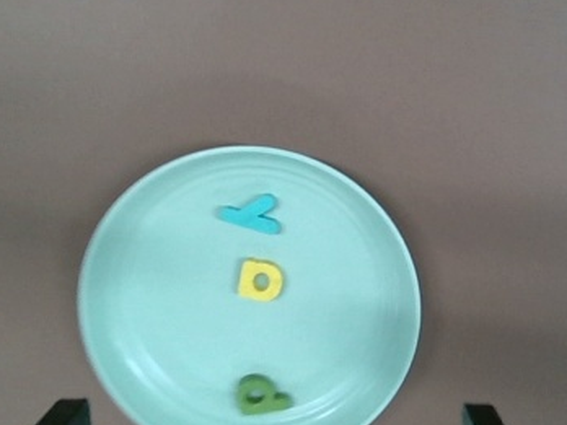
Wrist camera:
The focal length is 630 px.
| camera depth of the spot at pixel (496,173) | 36.4 cm |
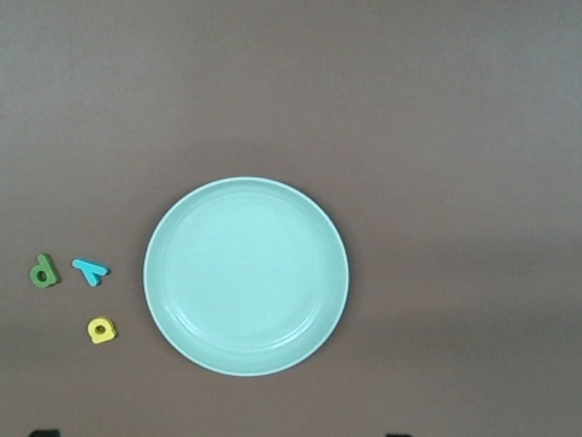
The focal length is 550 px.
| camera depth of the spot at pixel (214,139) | 53.2 cm |
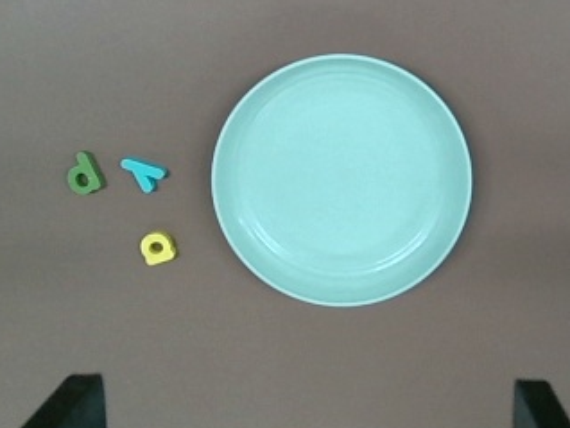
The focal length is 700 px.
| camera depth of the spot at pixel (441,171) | 52.9 cm |
